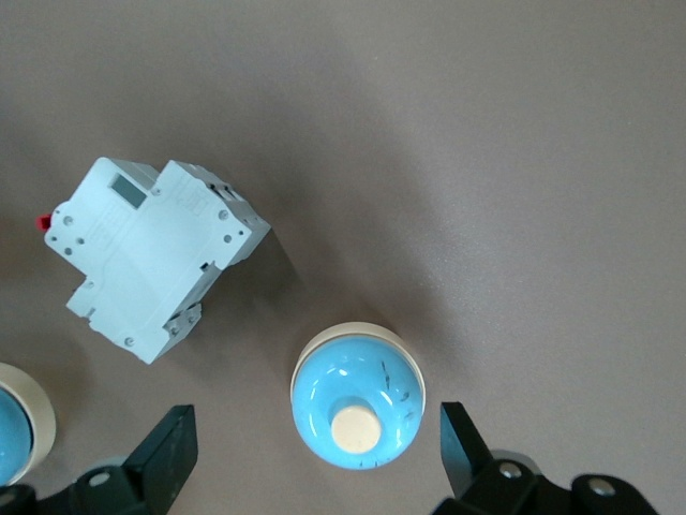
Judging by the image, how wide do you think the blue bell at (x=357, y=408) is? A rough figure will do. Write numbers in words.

Six centimetres.

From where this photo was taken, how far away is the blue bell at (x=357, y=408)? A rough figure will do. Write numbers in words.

Sixteen centimetres.

